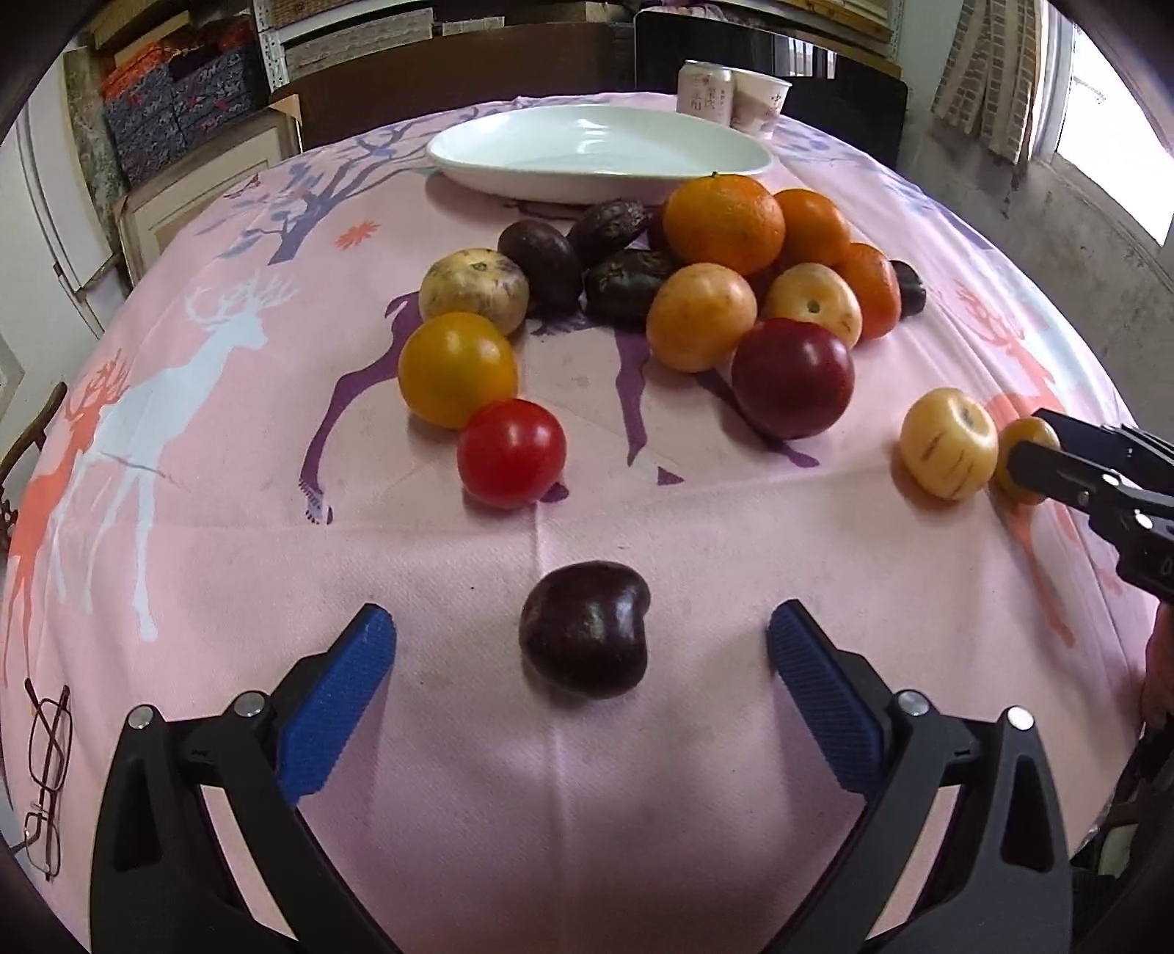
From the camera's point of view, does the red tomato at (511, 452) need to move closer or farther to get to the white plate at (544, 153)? Farther.
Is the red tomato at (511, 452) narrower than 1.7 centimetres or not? No.
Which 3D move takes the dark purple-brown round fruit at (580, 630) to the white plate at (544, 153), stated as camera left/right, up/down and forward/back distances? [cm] 2.9 centimetres to the left; 29.9 centimetres up; 20.5 centimetres forward.
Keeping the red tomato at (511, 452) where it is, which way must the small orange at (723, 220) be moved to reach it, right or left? Left.
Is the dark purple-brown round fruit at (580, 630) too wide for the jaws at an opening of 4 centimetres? No.
